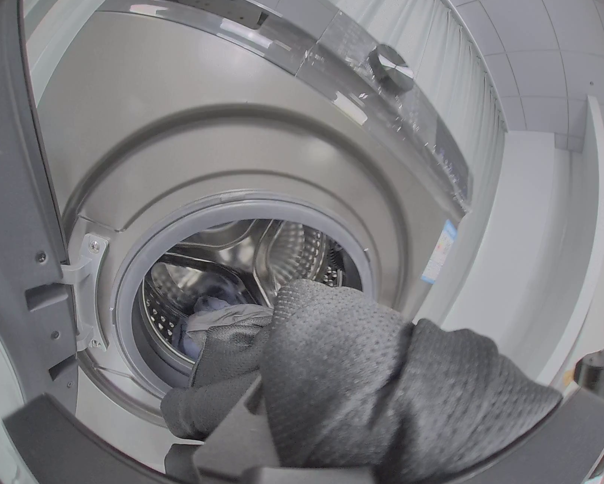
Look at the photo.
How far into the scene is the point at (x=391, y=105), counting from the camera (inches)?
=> 6.5in
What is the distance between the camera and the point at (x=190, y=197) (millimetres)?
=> 145mm
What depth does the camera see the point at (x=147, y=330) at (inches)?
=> 8.2in
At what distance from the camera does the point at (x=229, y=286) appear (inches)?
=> 19.0in
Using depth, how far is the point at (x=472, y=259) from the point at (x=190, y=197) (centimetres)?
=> 274.5cm
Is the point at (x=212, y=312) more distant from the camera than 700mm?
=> No
